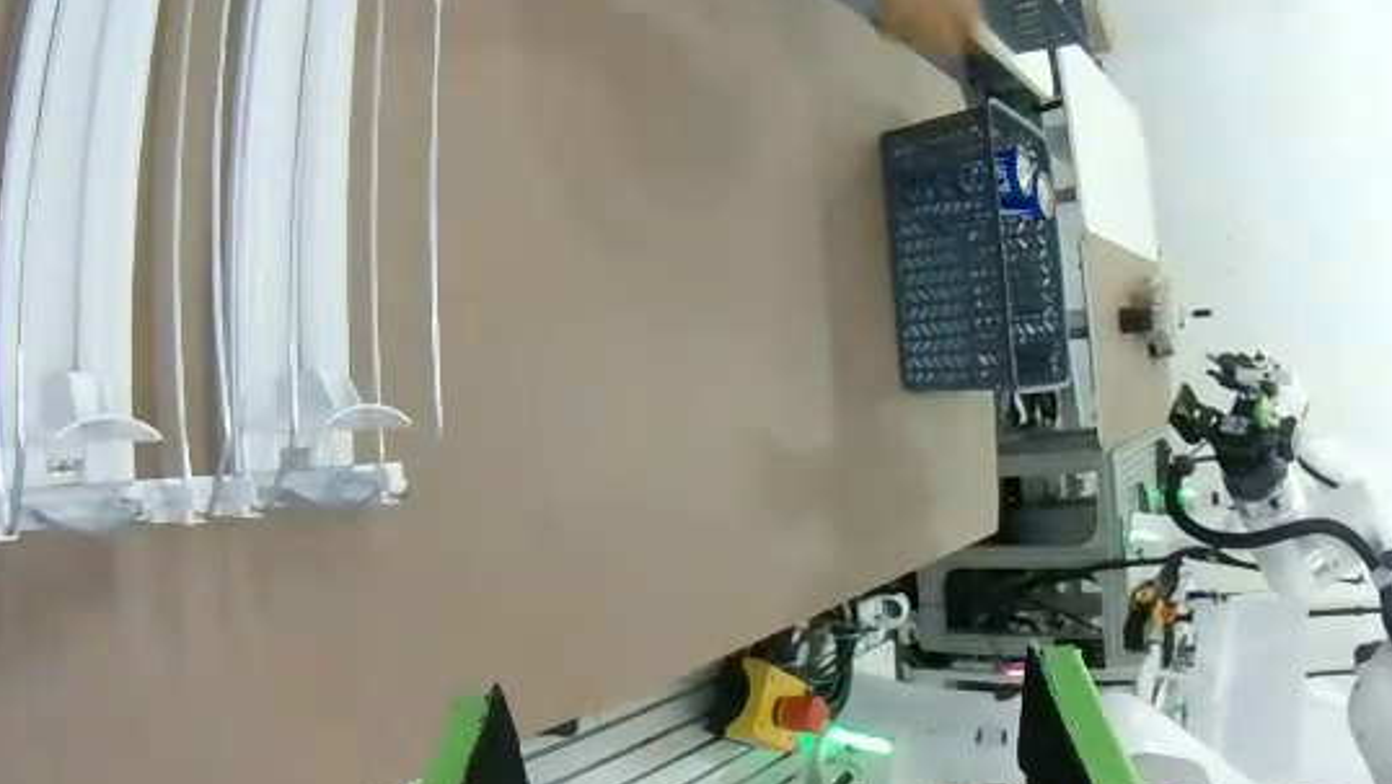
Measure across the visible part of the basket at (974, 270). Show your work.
Actual size ≈ 28.4 cm
Edges: (963, 112), (987, 390)
Apparent size = √((987 − 963)² + (390 − 112)²) = 279 px
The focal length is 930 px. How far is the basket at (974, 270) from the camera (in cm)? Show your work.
Depth = focal length × actual size ÷ apparent size = 930 × 28.4 ÷ 279 = 94.7 cm
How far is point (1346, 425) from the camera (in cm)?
364.4
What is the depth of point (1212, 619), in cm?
247.8
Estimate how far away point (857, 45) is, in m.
0.924
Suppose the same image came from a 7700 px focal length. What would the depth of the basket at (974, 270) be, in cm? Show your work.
Depth = focal length × actual size ÷ apparent size = 7700 × 28.4 ÷ 279 = 783.8 cm
